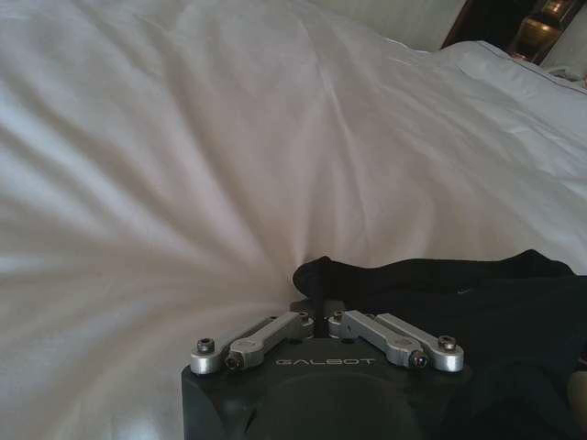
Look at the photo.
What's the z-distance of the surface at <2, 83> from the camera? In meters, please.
0.242 m
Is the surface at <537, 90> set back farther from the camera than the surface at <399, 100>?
yes
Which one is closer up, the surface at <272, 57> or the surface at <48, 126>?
the surface at <48, 126>
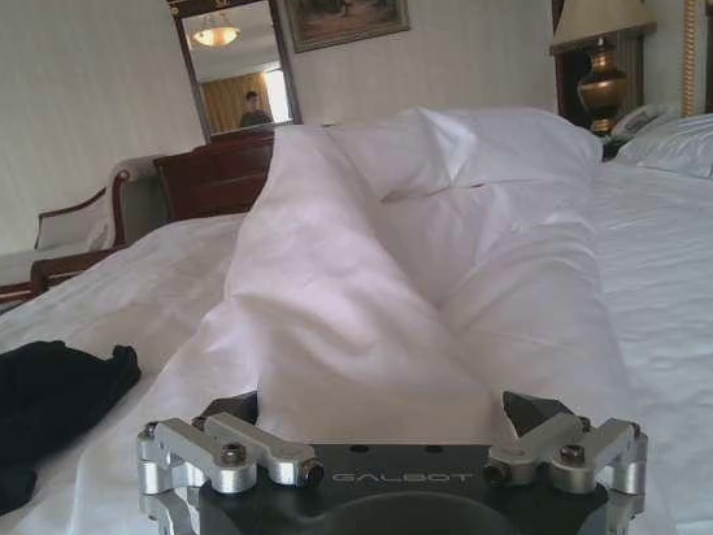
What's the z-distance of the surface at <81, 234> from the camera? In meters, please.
3.764 m
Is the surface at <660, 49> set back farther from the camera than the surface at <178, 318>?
yes
